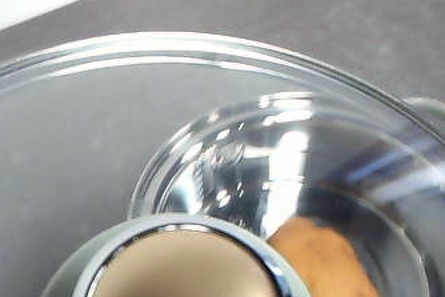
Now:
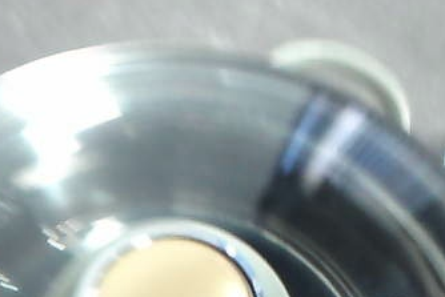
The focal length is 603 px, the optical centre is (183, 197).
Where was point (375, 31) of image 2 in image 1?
out of view
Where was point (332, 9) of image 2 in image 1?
out of view
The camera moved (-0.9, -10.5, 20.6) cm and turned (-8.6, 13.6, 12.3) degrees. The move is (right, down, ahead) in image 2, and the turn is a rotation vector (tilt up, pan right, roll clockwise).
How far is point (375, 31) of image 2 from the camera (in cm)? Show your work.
Same point in image 1: out of view, so can't triangulate
Estimated depth ~ 43.1 cm
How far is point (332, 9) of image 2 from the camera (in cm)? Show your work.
Same point in image 1: out of view, so can't triangulate
Estimated depth ~ 43.8 cm
